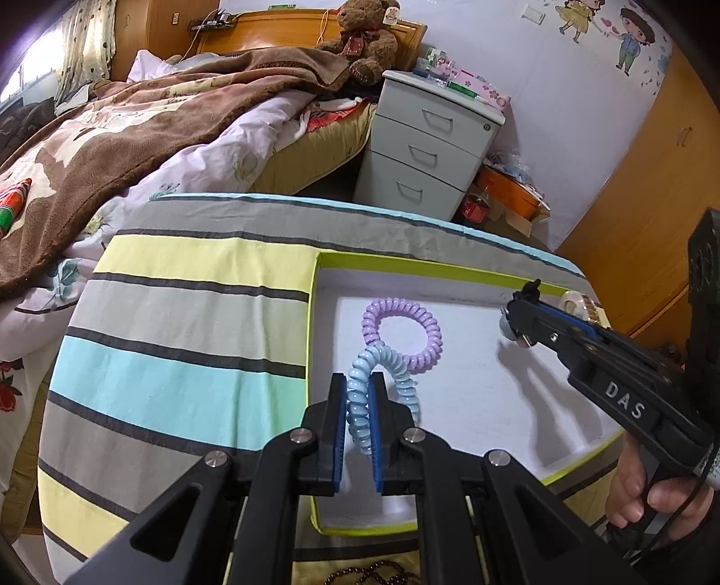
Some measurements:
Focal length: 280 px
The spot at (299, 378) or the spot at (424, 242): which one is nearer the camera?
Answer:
the spot at (299, 378)
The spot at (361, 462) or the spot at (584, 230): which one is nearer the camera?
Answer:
the spot at (361, 462)
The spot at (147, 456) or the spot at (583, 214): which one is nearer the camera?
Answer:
the spot at (147, 456)
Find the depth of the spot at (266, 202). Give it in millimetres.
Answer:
roughly 228 mm
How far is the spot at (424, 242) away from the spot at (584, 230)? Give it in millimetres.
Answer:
roughly 1267 mm
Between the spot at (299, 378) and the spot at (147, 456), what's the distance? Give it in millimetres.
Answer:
roughly 102 mm
